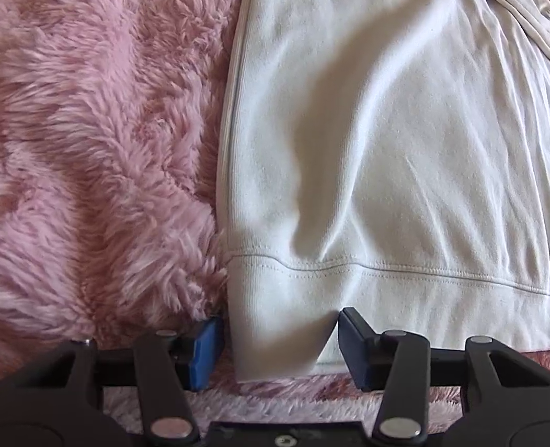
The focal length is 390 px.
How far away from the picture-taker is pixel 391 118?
20.8 cm

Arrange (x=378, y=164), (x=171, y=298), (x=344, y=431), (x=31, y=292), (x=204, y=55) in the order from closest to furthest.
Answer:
(x=344, y=431) < (x=31, y=292) < (x=171, y=298) < (x=204, y=55) < (x=378, y=164)

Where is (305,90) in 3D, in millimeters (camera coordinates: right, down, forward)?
(15, -67, 189)

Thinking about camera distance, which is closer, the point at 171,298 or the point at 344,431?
the point at 344,431

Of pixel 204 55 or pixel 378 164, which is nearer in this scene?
pixel 204 55

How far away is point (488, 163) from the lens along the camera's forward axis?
0.778ft

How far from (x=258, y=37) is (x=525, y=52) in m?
0.311

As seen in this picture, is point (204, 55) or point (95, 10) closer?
point (95, 10)

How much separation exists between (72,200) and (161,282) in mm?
45

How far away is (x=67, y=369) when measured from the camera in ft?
0.267

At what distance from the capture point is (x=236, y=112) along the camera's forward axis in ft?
0.547

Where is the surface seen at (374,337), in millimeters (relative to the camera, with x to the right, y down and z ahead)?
(29, 33, 108)

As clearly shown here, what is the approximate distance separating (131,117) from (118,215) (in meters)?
0.039

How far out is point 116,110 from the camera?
139mm

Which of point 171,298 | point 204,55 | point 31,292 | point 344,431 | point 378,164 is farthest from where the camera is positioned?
point 378,164

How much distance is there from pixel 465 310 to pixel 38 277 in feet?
0.707

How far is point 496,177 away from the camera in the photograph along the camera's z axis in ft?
0.788

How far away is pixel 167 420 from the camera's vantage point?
0.201ft

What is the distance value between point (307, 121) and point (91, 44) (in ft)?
0.351

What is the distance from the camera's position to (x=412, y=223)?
0.199 metres

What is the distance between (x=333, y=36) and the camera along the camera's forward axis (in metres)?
0.204

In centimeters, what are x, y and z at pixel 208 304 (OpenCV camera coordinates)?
(-2.5, 3.1, 14.5)

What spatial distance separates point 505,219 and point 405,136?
10.1 cm
